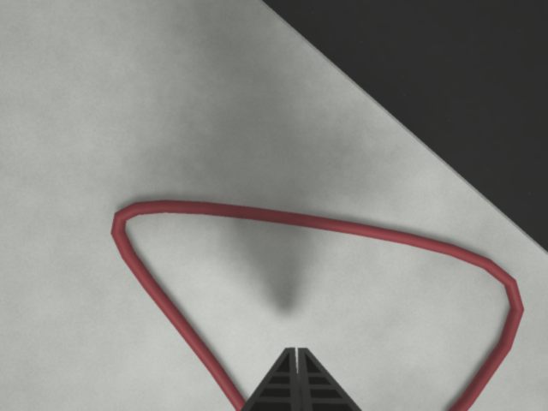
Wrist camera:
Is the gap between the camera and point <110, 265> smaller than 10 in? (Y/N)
Y
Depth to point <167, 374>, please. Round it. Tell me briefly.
Looks like 6 in.
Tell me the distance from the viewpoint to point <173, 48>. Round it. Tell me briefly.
6 in from the camera.
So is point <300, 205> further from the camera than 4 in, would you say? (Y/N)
Y
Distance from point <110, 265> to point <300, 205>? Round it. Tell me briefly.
Approximately 3 in.
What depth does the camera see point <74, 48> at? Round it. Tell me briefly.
It's 5 in away.
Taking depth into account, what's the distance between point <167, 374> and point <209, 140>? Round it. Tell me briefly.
That's roughly 4 in.
